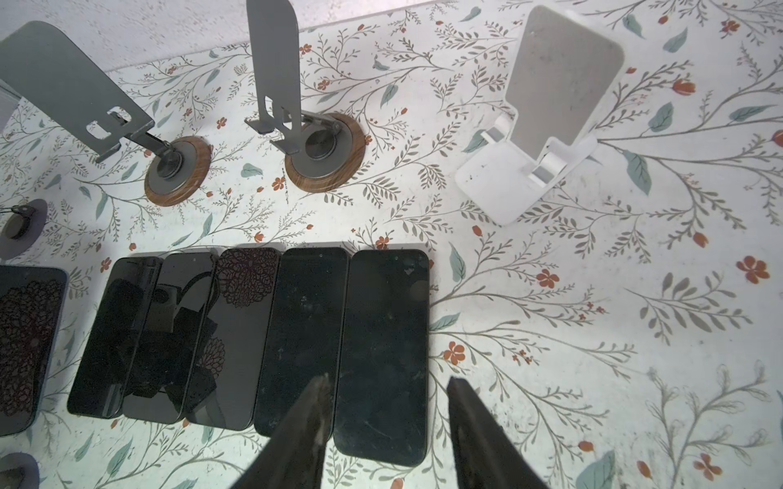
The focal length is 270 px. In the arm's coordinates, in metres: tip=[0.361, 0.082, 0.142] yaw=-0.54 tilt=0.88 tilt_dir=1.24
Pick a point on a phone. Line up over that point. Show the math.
Phone: pixel (381, 382)
Going straight down, the gripper lands at: (426, 373)
Error right in the picture: about -0.034 m
Error up in the picture: about -0.005 m
Picture right, in the arm's axes = (cos(yaw), sin(yaw)) = (cos(-0.54), sin(-0.54)) = (0.858, -0.514)
Picture up, in the arm's axes = (-sin(yaw), cos(yaw)) = (0.514, 0.858)
Move = error right * picture right + error up * picture up = -0.034 * (0.858, -0.514) + (-0.005) * (0.514, 0.858) = (-0.032, 0.013) m
Goal = tip + move = (0.361, 0.082) + (-0.032, 0.013) = (0.329, 0.095) m
Distance to move = sqrt((-0.032)^2 + 0.013^2) = 0.035 m
Already lined up (within 0.02 m)? 0.035 >= 0.02, so no
